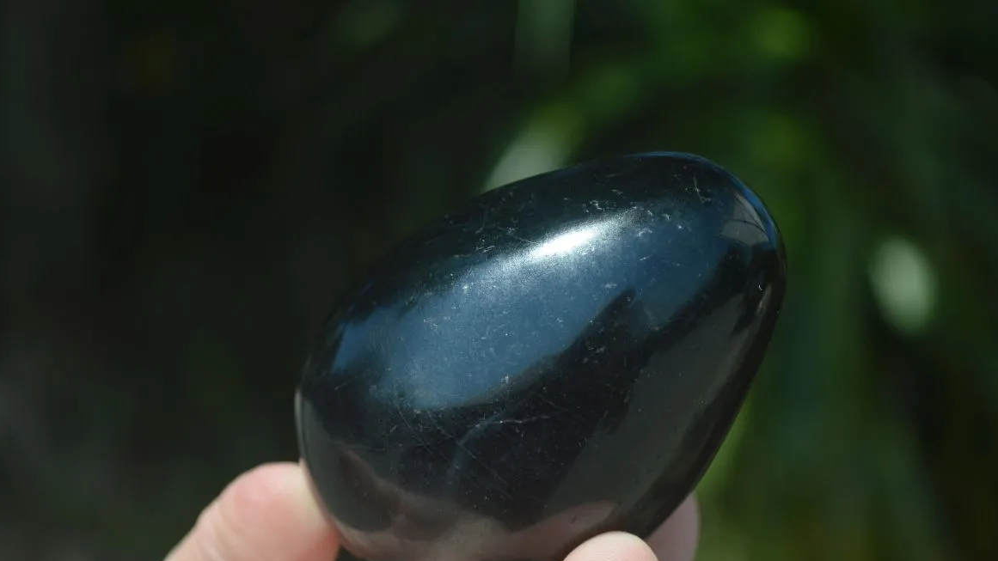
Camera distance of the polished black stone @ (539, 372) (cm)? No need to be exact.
about 21 cm
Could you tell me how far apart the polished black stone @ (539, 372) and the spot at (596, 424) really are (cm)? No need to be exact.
about 1 cm
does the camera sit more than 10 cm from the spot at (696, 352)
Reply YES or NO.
YES
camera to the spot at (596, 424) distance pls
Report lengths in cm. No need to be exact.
about 22 cm
